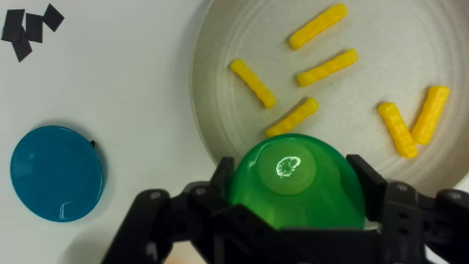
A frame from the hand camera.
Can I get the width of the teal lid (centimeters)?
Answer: Roughly 10.1 cm
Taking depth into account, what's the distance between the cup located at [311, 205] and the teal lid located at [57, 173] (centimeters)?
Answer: Roughly 26.0 cm
